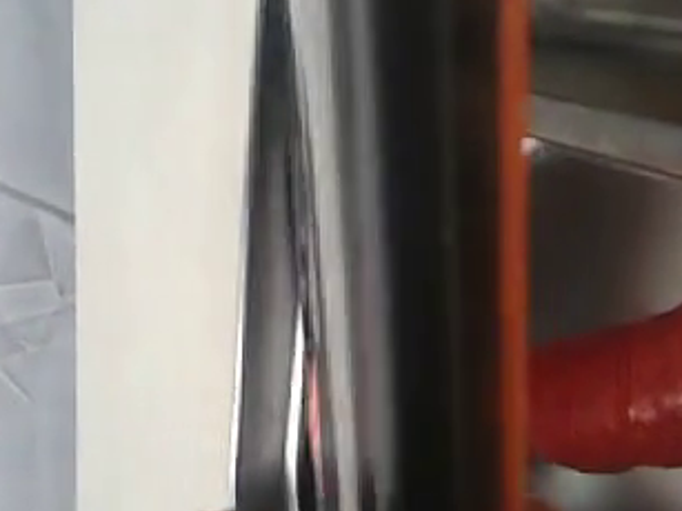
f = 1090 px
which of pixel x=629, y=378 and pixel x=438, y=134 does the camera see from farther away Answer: As for pixel x=629, y=378 and pixel x=438, y=134, the farther away is pixel x=629, y=378.
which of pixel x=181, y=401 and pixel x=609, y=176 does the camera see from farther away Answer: As for pixel x=181, y=401 and pixel x=609, y=176, the farther away is pixel x=181, y=401.
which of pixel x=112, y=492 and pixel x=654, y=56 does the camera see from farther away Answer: As for pixel x=112, y=492 and pixel x=654, y=56, the farther away is pixel x=112, y=492.
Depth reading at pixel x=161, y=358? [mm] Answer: Looking through the camera, pixel x=161, y=358 is about 456 millimetres away.
